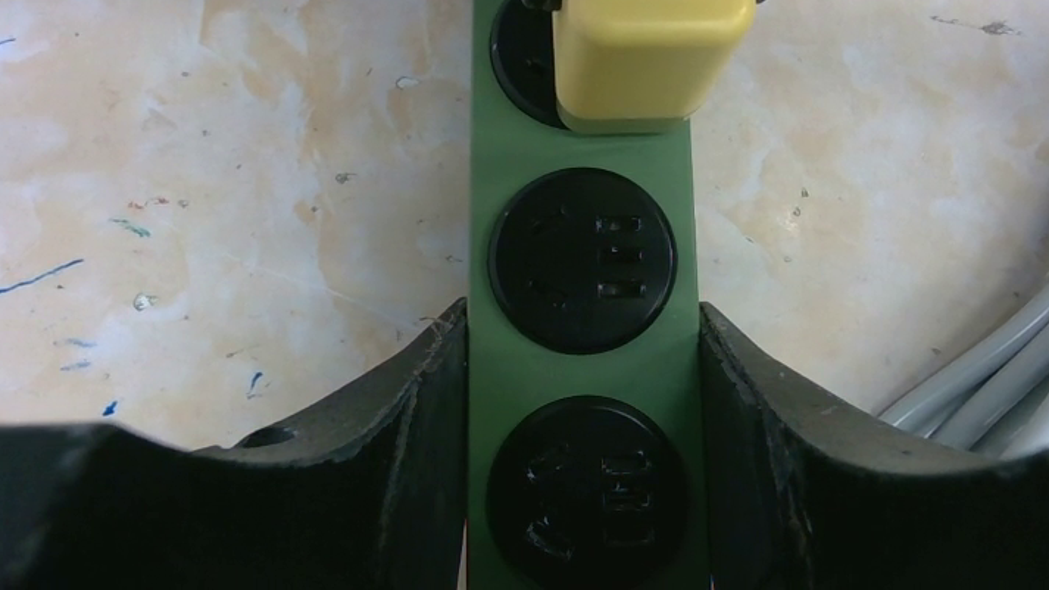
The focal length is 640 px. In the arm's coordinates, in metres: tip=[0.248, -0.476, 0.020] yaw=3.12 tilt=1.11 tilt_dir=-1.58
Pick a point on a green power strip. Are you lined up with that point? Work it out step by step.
Green power strip: pixel (523, 375)
Going straight down, the gripper lands at: (587, 319)
Offset right in the image ≈ -0.012 m
Offset up in the image ≈ -0.013 m
Image right, in the arm's axes = (cos(yaw), sin(yaw)) = (cos(3.12), sin(3.12)) = (-1.000, 0.022)
Image up, in the arm's axes = (-sin(yaw), cos(yaw)) = (-0.022, -1.000)
Move = offset right × image right + offset up × image up = -0.012 × (-1.000, 0.022) + (-0.013) × (-0.022, -1.000) = (0.012, 0.013) m
Target = tip + move = (0.248, -0.476) + (0.012, 0.013) = (0.260, -0.463) m
Length of the move = √(0.012² + 0.013²) = 0.018 m
Lined up (within 0.02 m)? 0.018 < 0.02, so yes
